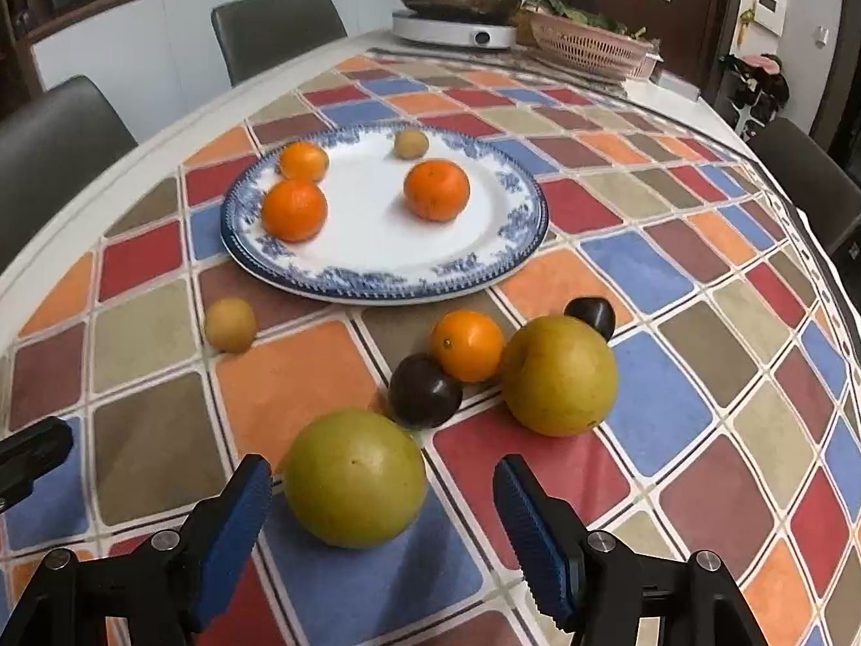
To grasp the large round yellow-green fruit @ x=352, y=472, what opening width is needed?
~45 mm
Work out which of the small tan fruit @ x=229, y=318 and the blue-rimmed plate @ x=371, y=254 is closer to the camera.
the small tan fruit
